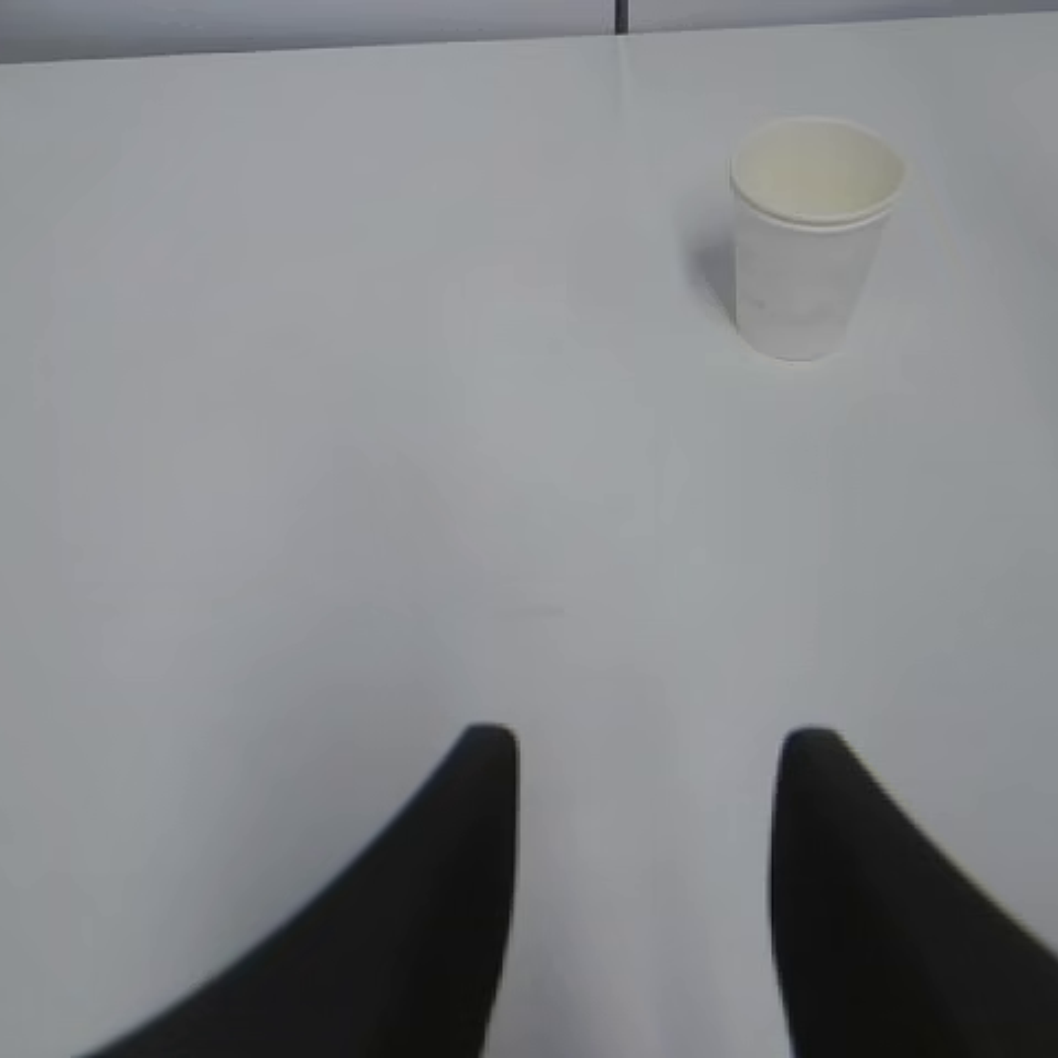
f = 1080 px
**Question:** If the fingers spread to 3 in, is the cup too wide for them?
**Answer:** nope

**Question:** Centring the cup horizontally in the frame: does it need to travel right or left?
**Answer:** left

